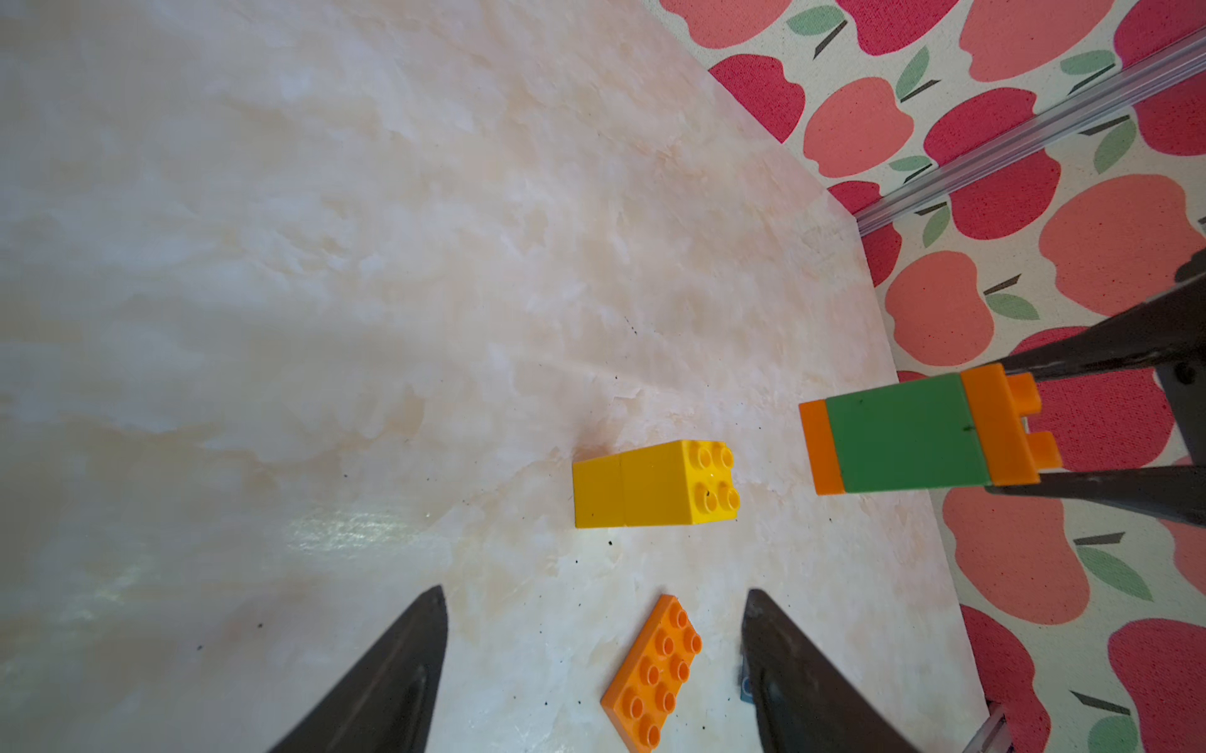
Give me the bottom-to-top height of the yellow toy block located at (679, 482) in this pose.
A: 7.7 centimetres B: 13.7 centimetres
A
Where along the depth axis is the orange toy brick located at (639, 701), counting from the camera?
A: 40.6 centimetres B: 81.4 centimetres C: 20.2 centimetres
C
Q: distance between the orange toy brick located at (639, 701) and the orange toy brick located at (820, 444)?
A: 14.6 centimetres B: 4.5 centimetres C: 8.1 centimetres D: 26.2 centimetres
A
